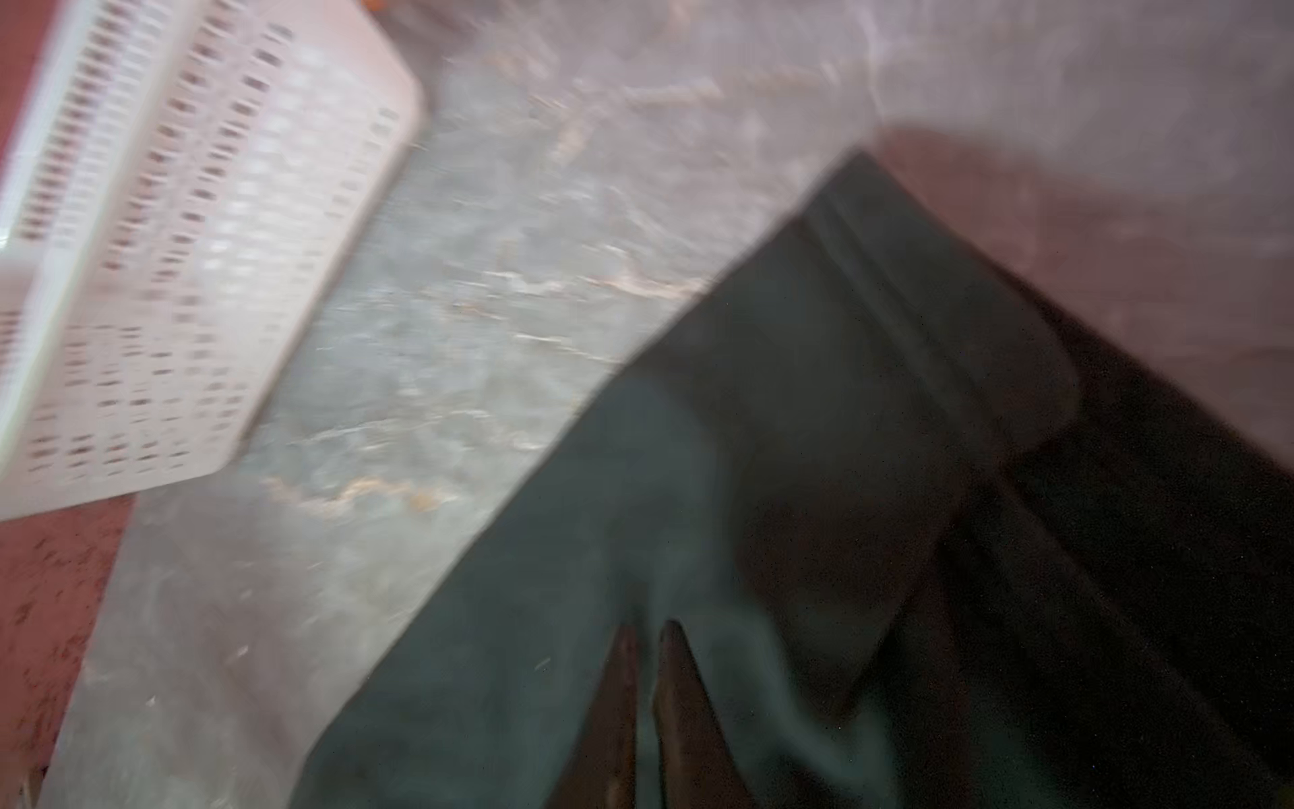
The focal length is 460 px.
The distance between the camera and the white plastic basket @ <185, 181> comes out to 0.194 metres.
